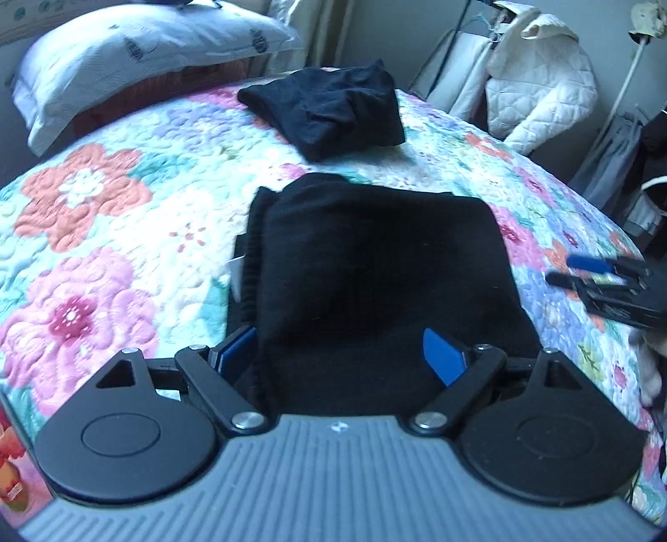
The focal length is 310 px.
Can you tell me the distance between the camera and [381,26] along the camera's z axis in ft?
3.94

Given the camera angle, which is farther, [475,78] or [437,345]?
[475,78]

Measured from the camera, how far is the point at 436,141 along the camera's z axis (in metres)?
0.65

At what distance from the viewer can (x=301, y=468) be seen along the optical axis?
0.05m

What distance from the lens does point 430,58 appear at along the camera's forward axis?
117.1cm

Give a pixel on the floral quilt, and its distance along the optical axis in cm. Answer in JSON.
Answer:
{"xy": [104, 259], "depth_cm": 23.1}

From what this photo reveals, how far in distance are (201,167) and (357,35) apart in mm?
1417

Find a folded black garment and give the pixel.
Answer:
[375, 271]

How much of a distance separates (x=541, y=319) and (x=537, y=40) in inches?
43.59

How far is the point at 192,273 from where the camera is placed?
25.0 cm

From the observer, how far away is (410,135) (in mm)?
610

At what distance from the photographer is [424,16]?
1.08 m

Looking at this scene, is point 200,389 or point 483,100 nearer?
point 200,389

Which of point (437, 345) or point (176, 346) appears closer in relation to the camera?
point (437, 345)

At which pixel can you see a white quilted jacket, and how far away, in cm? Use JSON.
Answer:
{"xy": [538, 88], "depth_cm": 87.2}

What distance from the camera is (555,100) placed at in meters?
0.82

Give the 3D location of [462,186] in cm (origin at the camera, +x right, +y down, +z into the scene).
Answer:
(22.3, -13.6, 51.3)

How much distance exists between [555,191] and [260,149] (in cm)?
82.1

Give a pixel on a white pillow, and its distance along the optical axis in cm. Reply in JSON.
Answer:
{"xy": [138, 54], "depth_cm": 35.3}

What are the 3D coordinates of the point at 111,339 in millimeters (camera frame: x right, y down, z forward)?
(-170, 57, 188)

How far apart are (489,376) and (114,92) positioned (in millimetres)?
575
